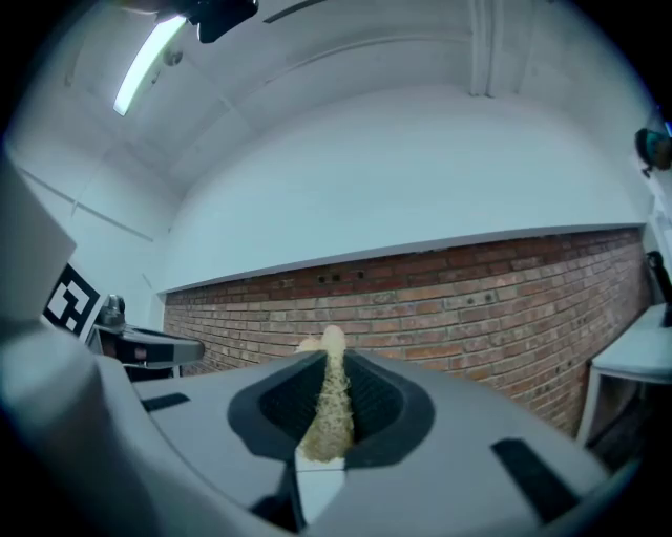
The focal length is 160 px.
From the lens, pixel (x=295, y=224) is about 74 centimetres away.
For pixel (x=332, y=285) versus pixel (x=436, y=234), closer to the camera is pixel (x=436, y=234).
Measured from the camera, pixel (x=384, y=197) is 63 centimetres away.
From the lens, pixel (x=217, y=220) is about 106 centimetres away.
